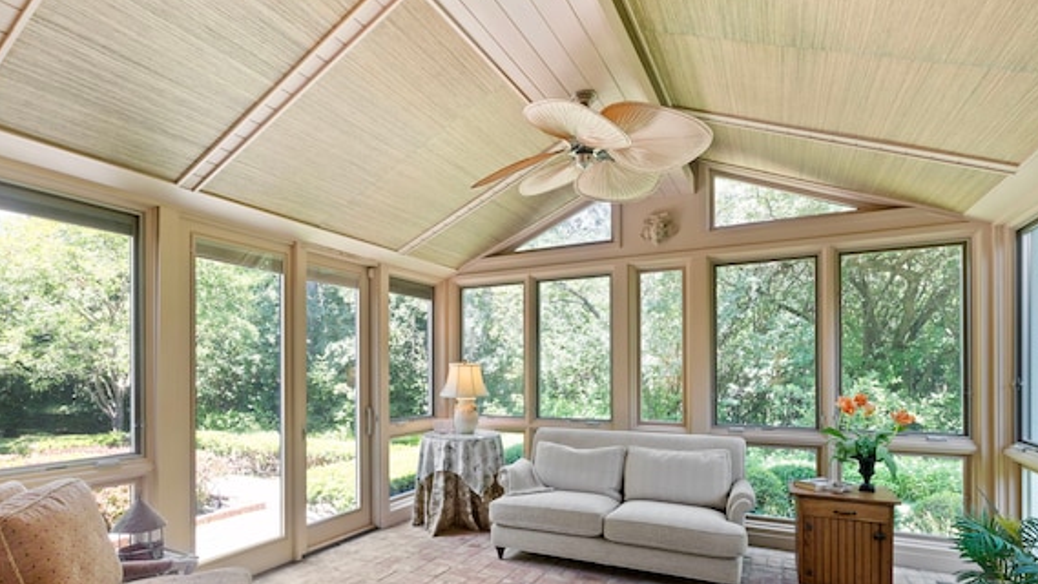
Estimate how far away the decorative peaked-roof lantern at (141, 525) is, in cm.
259.6
